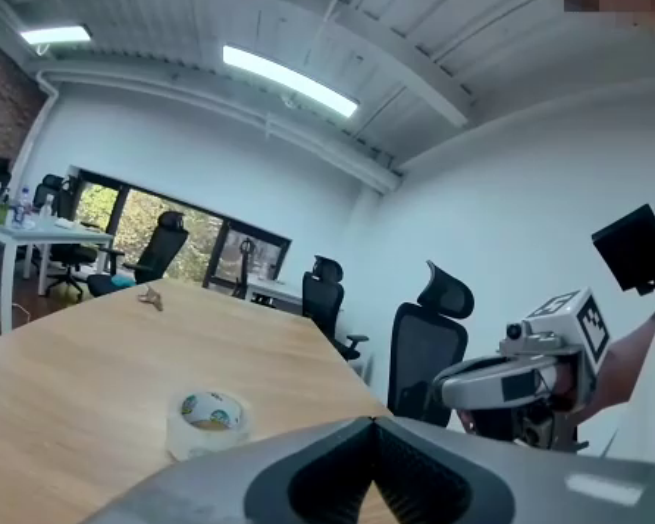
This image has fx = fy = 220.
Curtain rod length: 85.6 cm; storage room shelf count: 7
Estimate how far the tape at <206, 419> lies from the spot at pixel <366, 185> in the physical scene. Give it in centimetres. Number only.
305.3
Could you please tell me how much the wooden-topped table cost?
I can't tell from the photo.
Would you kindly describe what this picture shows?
A wide-angle, tilted view of an office with a light wooden table holding a roll of clear tape, black office chairs around it, windows behind, and a gripper-like device with printed markers held at the right.
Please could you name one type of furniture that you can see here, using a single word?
Chair
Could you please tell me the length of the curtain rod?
85.6 cm
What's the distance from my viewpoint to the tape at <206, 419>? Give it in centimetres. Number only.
21.4
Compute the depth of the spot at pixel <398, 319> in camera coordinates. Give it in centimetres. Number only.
57.6
